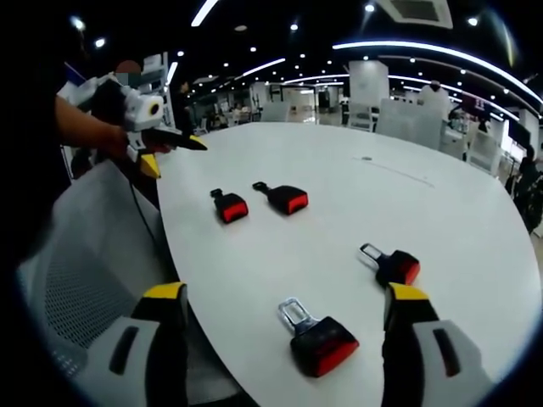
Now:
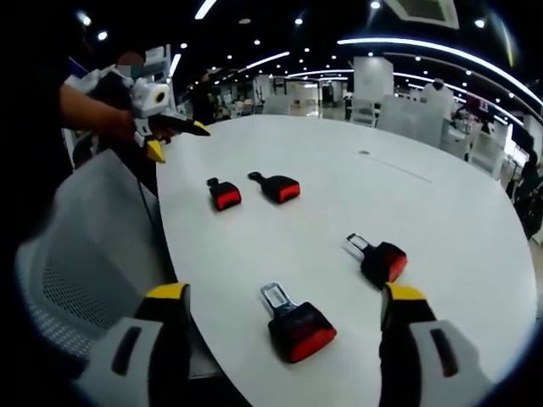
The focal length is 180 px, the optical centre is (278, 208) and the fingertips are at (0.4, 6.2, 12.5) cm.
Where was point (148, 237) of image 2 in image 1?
[148, 248]
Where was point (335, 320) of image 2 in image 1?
[355, 331]
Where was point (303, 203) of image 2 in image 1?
[311, 213]
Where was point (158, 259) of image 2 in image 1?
[160, 270]
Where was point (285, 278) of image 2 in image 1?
[300, 293]
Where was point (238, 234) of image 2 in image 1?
[248, 248]
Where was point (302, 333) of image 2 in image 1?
[326, 348]
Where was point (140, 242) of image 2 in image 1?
[140, 252]
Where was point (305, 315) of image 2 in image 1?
[327, 331]
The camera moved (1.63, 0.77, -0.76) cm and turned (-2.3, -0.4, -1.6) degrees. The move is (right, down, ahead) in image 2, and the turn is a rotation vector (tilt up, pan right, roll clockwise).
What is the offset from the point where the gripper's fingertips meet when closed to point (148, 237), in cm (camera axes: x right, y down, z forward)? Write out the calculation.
Same point in image 1: (148, 248)
Lens distortion: too large to triangulate
Depth by eye ~ 25.2 cm
Right of the camera ~ -22.8 cm
Down from the camera ~ 5.2 cm
Offset = (right, down, depth) - fingertips = (-22.8, 5.2, 25.2) - (0.4, 6.2, 12.5) = (-23.2, -1.0, 12.7) cm
Would the fingertips close on that exact spot? no
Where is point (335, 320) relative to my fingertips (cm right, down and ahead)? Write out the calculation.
Same point in image 1: (355, 331)
Lens distortion: too large to triangulate
Depth by eye ~ 14.7 cm
Right of the camera ~ 5.7 cm
Down from the camera ~ 11.1 cm
Offset = (right, down, depth) - fingertips = (5.7, 11.1, 14.7) - (0.4, 6.2, 12.5) = (5.3, 4.9, 2.2) cm
Would the fingertips close on that exact spot? no
